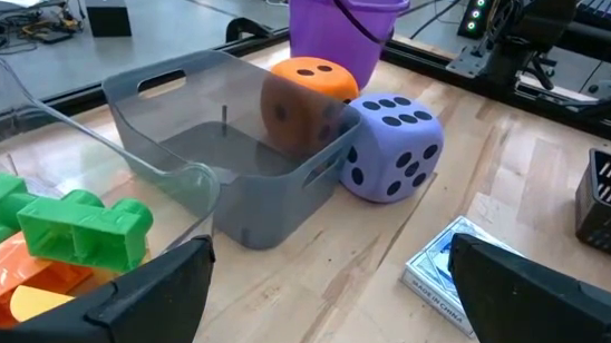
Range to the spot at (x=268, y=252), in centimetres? 28.0 centimetres
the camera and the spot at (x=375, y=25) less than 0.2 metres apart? no
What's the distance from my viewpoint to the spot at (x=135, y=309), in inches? 2.6 inches
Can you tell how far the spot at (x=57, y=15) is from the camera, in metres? 3.318 metres
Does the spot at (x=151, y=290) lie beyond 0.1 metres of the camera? no
